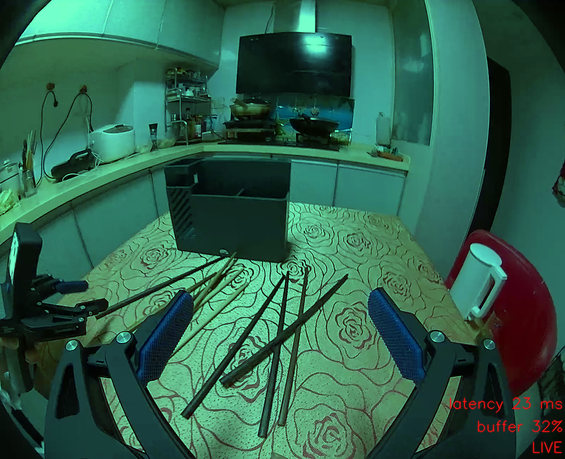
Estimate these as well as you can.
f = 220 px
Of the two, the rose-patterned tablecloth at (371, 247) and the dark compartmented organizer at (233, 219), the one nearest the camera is the dark compartmented organizer.
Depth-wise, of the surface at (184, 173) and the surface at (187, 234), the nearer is the surface at (184, 173).
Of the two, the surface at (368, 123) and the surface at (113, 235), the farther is the surface at (368, 123).
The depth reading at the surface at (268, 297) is 29 centimeters.
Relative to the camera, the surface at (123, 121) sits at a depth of 98 centimeters.
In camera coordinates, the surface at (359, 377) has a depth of 18 centimeters.
